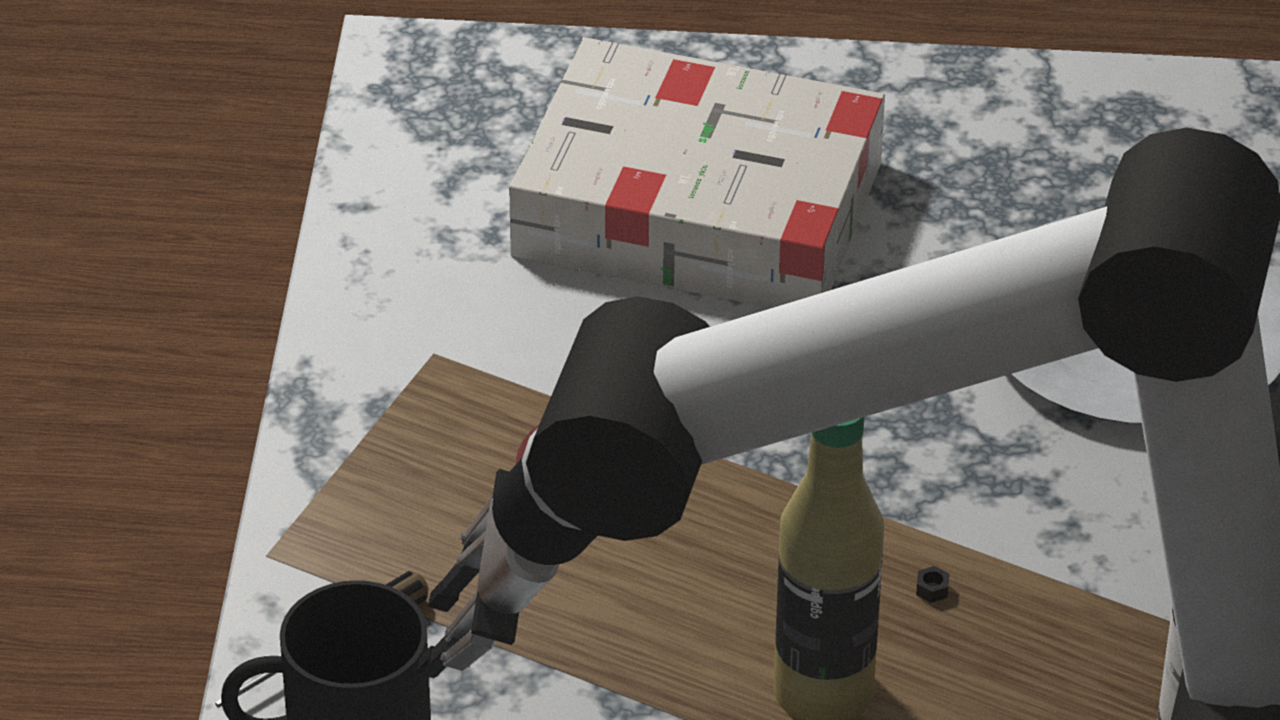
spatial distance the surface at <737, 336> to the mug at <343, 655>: 0.49 metres.
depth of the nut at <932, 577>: 2.49 metres.
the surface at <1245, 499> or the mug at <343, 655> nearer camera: The surface at <1245, 499>.
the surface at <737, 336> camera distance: 2.01 metres.
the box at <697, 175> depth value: 2.68 metres.
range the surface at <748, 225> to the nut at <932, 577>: 0.29 metres.
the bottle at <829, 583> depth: 2.33 metres.
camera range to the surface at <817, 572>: 2.32 metres.
